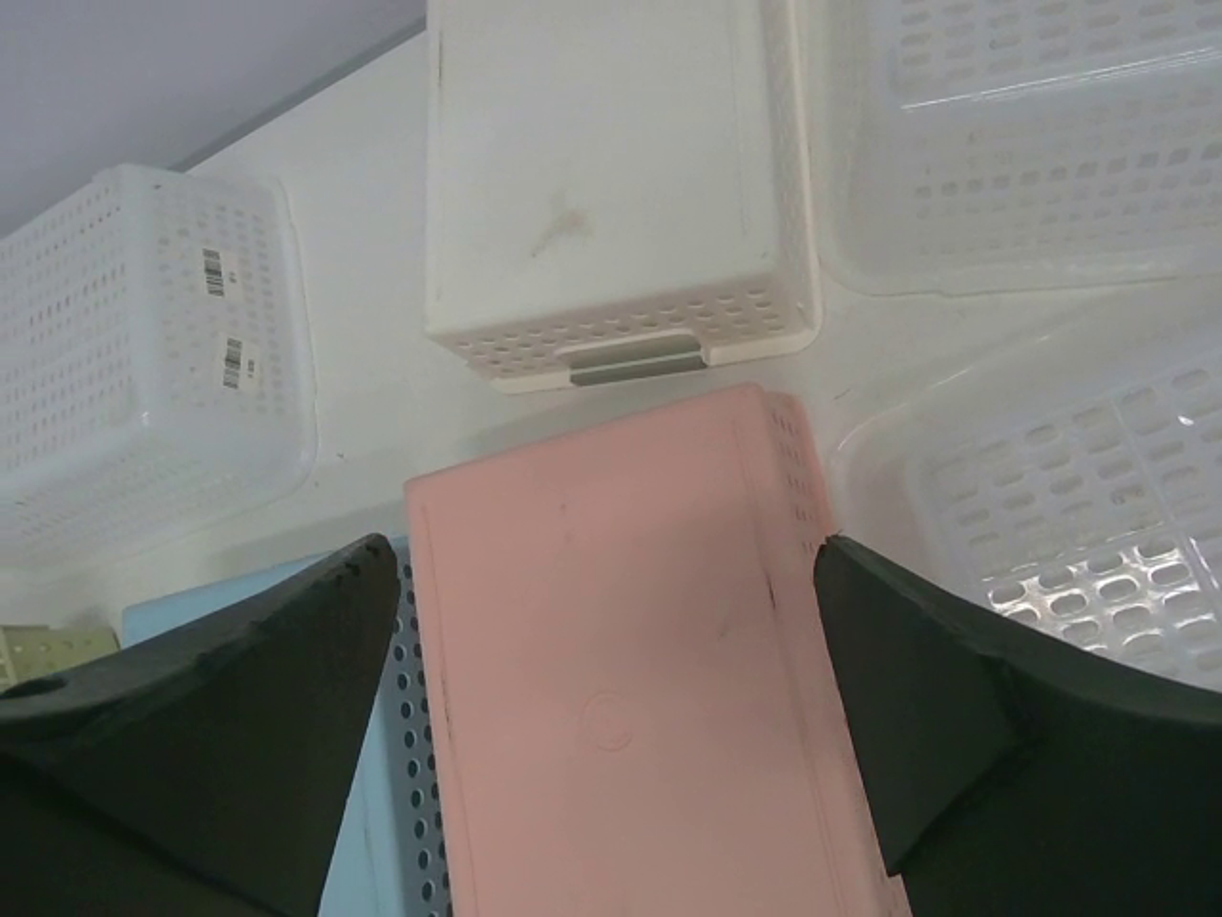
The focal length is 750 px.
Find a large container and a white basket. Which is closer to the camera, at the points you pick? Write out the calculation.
Large container: at (646, 753), depth ≈ 31.3 cm
White basket: at (159, 390), depth ≈ 45.3 cm
Comparison: 31.3 < 45.3
Closer to the camera: large container
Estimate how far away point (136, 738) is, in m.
0.067
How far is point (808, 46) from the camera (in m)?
0.418
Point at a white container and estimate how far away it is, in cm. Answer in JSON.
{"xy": [621, 176], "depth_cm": 35.8}
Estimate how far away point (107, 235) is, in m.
0.483
